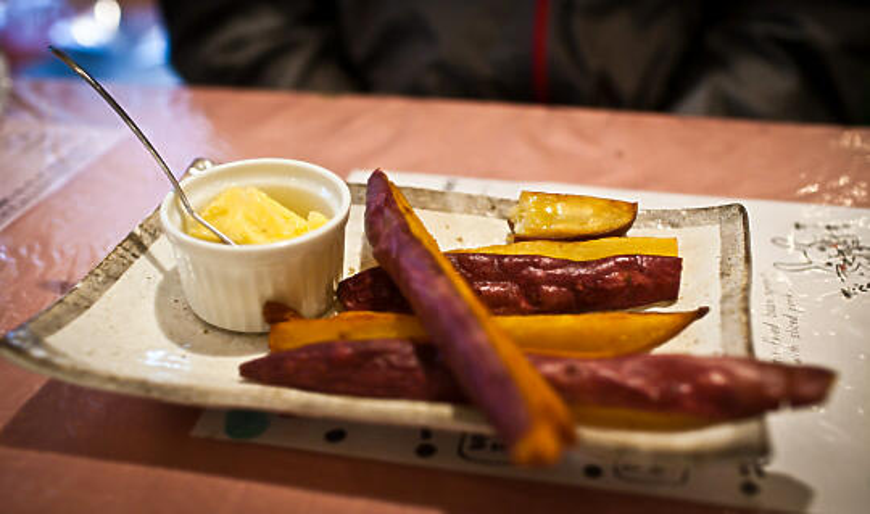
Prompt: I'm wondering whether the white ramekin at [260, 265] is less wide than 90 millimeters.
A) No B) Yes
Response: B) Yes

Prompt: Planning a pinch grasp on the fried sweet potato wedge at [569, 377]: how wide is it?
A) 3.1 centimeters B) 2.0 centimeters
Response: B) 2.0 centimeters

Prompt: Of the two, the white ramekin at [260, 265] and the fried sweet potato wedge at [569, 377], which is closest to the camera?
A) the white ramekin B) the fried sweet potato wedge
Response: B) the fried sweet potato wedge

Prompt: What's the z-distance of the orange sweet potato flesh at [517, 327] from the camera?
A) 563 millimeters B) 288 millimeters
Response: B) 288 millimeters

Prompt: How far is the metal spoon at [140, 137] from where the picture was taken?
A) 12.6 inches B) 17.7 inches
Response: A) 12.6 inches

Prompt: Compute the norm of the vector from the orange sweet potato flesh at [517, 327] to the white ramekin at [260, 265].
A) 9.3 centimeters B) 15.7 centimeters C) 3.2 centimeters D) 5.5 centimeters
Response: A) 9.3 centimeters

